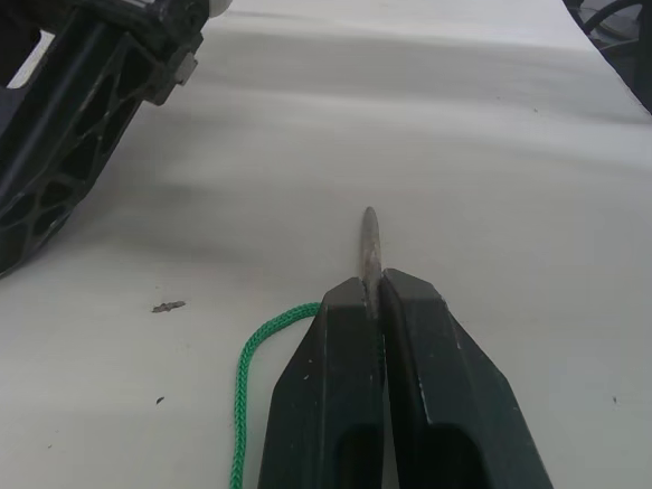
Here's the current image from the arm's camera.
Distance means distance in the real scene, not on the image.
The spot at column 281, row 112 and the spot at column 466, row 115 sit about 7.4 cm from each other.
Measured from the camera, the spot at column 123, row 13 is 10.0 cm away.
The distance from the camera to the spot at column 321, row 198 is 13.3 cm.
